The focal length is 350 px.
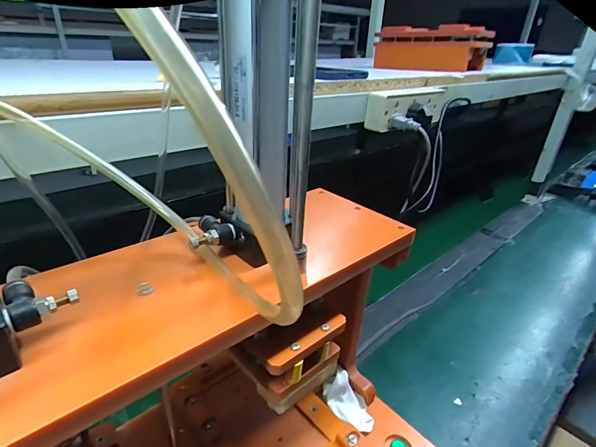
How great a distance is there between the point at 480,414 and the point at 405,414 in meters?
0.118

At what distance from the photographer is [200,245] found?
9.63 inches

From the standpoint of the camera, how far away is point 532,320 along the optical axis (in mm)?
801

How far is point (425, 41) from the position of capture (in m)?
0.839

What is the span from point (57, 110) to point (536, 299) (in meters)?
1.008

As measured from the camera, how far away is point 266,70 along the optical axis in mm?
201

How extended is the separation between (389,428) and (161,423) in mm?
248

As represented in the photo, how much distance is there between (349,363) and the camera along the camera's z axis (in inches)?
16.46

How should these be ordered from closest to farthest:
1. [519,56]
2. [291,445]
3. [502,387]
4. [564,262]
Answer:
1. [291,445]
2. [502,387]
3. [564,262]
4. [519,56]

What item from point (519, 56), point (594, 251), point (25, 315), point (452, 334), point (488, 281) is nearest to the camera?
point (25, 315)

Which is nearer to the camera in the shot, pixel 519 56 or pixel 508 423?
pixel 508 423

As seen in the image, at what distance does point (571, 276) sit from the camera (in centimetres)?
96.1

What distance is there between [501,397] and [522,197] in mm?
1035

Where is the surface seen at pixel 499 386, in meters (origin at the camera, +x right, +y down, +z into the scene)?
(0.345, 0.279, 0.608)

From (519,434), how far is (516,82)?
0.759 m

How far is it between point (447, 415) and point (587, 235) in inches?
41.35

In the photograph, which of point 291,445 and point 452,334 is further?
point 452,334

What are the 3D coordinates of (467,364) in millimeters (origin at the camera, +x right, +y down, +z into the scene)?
(313, 260, 655)

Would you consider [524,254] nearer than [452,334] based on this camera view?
No

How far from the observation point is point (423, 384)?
61.0 cm

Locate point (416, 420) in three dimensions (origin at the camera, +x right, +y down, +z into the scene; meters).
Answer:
(0.184, 0.308, 0.552)

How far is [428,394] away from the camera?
1.954 ft

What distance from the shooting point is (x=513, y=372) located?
638 millimetres
